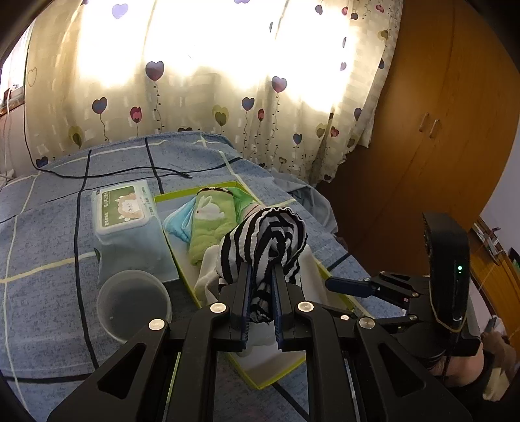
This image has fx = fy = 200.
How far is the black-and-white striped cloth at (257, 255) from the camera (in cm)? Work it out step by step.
True span ≈ 5.6 cm
Edges: (225, 235), (296, 280)
Span in the image = √((296 - 225)² + (280 - 235)²) = 84 px
Depth = focal length · true span / span in the image = 200 · 5.6 / 84 = 13.3 cm
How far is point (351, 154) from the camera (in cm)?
90.1
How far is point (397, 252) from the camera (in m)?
0.799
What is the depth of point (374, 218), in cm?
87.7
